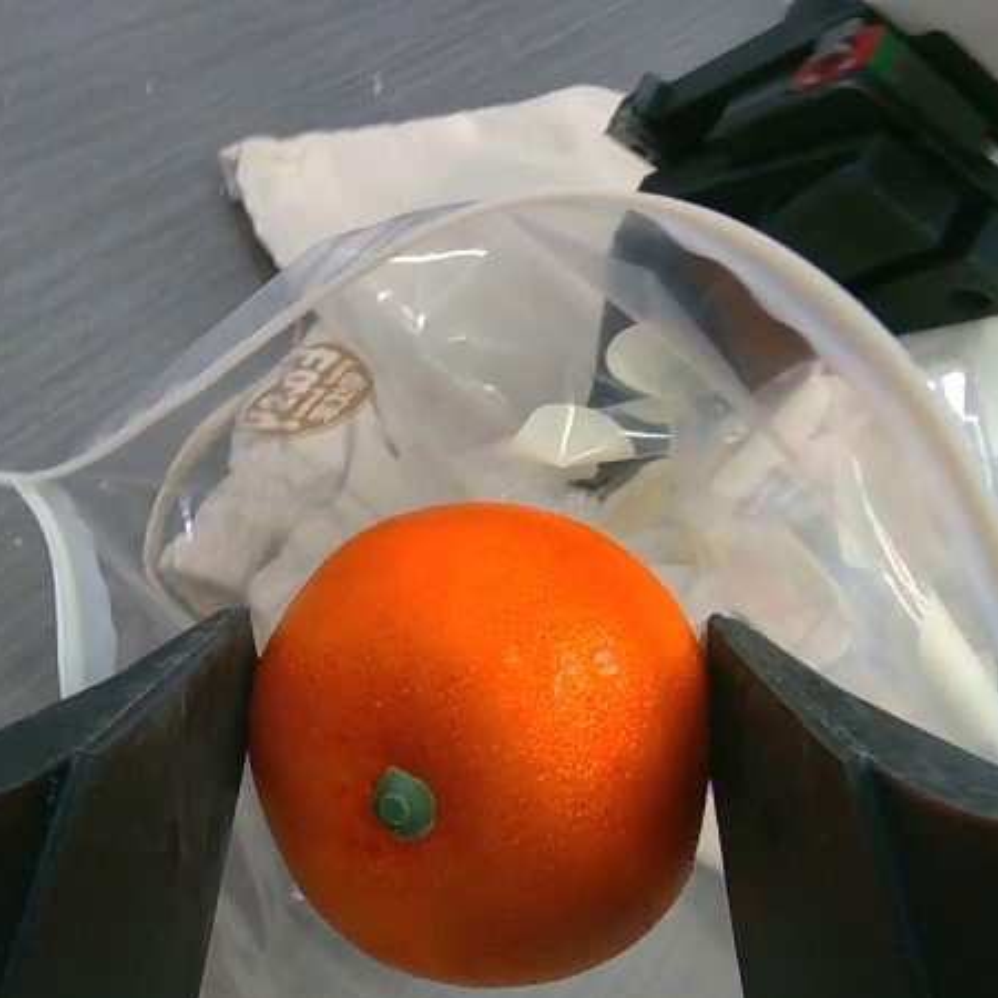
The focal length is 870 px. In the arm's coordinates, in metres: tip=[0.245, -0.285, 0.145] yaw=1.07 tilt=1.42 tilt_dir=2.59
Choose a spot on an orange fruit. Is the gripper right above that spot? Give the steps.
Orange fruit: pixel (480, 730)
Where the gripper would land: (471, 635)
Error right in the picture ≈ -0.008 m
Error up in the picture ≈ -0.026 m
Picture right, in the arm's axes = (cos(yaw), sin(yaw)) = (cos(1.07), sin(1.07)) = (0.480, 0.877)
Picture up, in the arm's axes = (-sin(yaw), cos(yaw)) = (-0.877, 0.480)
Move = error right * picture right + error up * picture up = -0.008 * (0.480, 0.877) + (-0.026) * (-0.877, 0.480) = (0.019, -0.019) m
New position = tip + move = (0.245, -0.285) + (0.019, -0.019) = (0.264, -0.304) m
Length of the move = sqrt(0.019^2 + (-0.019)^2) = 0.027 m
Lined up (within 0.02 m)? 0.027 >= 0.02, so no
